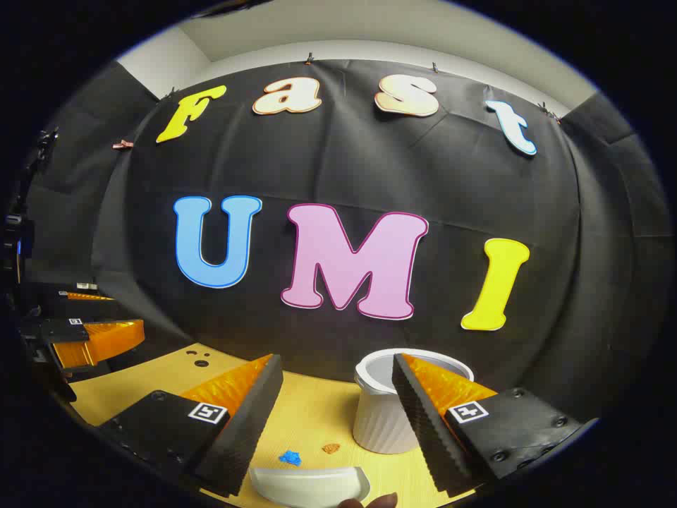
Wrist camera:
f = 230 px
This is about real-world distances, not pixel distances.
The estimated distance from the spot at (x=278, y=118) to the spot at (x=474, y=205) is twenty-five inches.
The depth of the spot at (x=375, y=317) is twenty-two inches.
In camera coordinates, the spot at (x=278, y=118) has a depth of twenty-two inches.
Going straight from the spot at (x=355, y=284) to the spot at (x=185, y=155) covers thirty-one inches.
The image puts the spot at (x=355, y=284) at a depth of twenty-two inches.
